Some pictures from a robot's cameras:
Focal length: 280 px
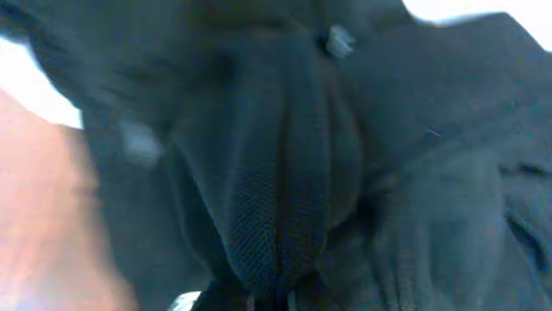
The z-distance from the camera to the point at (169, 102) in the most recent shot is 21.9 centimeters.
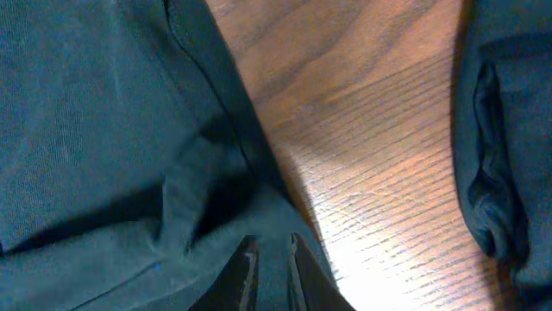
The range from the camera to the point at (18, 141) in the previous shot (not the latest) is 24.1 centimeters.
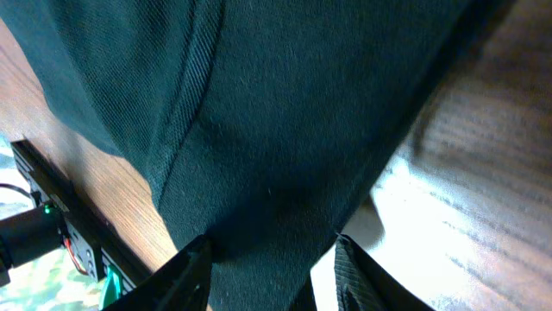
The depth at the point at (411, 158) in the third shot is 11.1 centimeters.
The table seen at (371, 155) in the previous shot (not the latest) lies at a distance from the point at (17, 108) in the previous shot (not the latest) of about 19.5 centimeters.
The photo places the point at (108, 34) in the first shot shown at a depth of 21.9 centimeters.
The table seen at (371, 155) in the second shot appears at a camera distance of 14.1 centimeters.
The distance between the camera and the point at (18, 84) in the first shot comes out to 24.0 centimeters.
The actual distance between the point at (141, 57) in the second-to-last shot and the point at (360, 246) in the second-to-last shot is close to 15.1 centimeters.
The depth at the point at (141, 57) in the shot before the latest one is 14.4 centimeters.
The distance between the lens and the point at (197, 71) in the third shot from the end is 21.4 centimeters.
